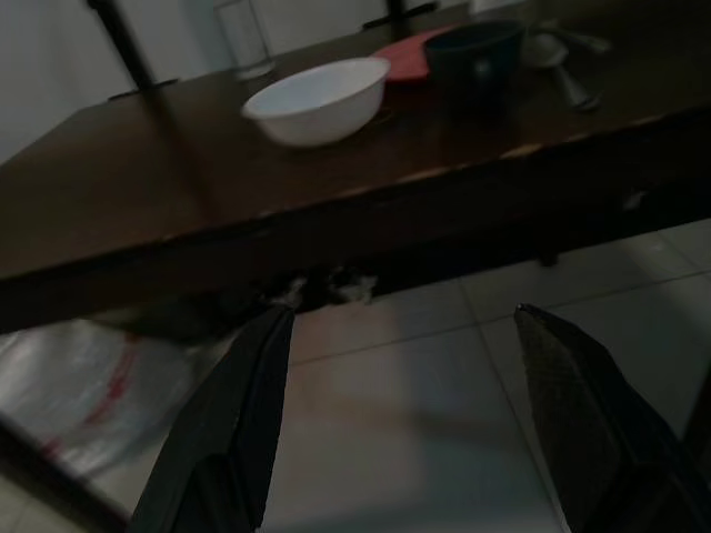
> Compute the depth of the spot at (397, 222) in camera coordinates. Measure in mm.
344
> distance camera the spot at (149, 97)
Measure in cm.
93.4
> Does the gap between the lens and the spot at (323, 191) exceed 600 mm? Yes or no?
no
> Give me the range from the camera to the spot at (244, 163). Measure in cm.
44.4
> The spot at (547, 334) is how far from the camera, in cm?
9.1
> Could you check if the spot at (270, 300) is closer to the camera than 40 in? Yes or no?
no
